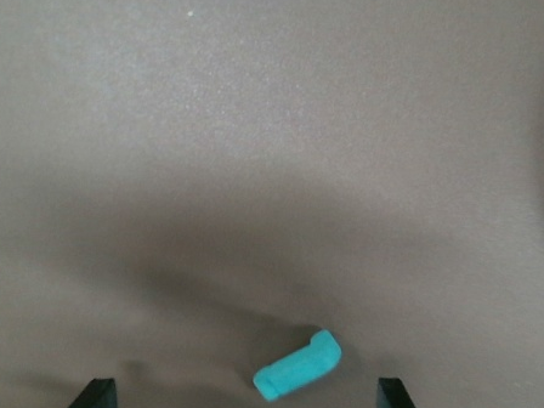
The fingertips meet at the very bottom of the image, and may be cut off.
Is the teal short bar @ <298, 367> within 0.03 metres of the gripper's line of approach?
yes
